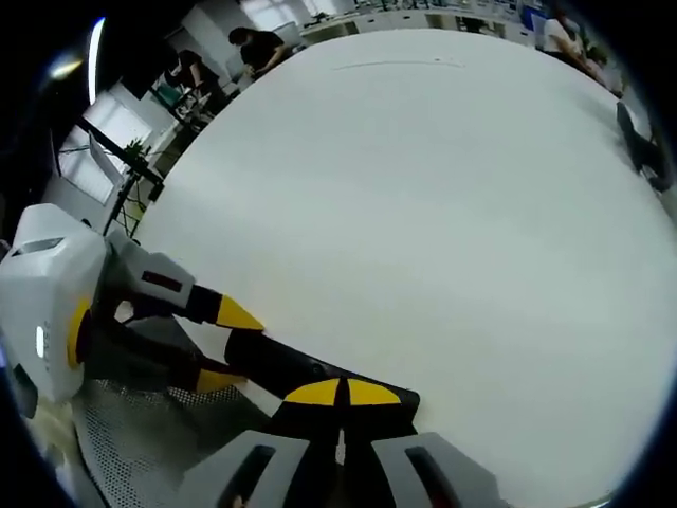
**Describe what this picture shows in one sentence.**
A fisheye view from a robot's wrist shows two grippers with yellow tips and a long black object at a big white table, with people in an office behind.

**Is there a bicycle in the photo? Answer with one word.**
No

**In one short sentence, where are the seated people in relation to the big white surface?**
They are beyond the far edge of the white surface.

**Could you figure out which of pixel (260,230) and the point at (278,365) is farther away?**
pixel (260,230)

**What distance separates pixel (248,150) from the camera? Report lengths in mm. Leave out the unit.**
296

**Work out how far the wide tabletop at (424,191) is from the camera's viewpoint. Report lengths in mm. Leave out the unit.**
164

